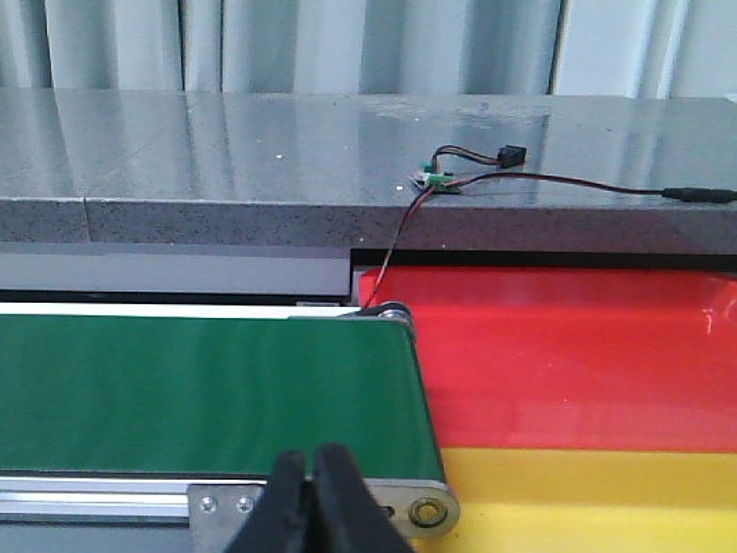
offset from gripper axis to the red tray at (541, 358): right: 7.0 inches, down: 5.5 inches
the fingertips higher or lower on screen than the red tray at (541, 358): lower
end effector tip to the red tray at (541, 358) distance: 17.2 inches
